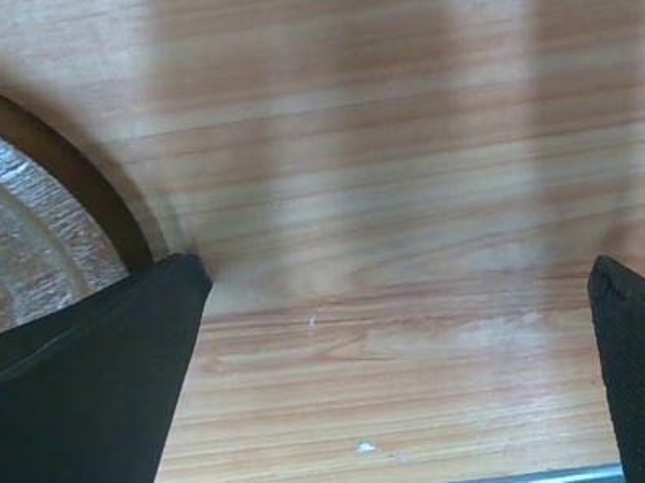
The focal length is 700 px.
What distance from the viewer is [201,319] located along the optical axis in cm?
16.6

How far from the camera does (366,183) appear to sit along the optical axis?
0.143m

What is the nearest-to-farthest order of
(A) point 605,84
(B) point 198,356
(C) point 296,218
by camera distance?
(A) point 605,84 < (C) point 296,218 < (B) point 198,356

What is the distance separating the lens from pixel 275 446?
190 millimetres

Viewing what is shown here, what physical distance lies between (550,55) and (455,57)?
0.059 ft

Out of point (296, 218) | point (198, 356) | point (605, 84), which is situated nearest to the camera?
point (605, 84)

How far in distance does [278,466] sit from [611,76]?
133mm

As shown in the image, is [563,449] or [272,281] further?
[563,449]

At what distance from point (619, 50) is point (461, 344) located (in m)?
0.078

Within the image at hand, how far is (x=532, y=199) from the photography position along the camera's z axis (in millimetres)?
142

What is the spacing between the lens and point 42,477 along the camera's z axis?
0.317 feet

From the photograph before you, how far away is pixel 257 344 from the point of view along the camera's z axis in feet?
0.558

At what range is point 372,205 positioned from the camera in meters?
0.146

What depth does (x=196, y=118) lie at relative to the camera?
5.41 inches

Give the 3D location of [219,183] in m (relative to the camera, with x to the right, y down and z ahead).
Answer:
(-0.021, -0.012, 0.145)

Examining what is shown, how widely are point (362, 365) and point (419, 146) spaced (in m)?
0.061

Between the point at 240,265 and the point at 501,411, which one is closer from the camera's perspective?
the point at 240,265

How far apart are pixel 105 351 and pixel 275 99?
0.054 m

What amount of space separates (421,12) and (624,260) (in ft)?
0.240

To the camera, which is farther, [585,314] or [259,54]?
[585,314]

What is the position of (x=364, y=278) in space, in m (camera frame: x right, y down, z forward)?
(0.010, 0.008, 0.157)

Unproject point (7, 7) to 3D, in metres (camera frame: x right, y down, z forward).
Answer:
(-0.055, -0.042, 0.128)

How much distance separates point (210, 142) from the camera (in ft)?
0.460
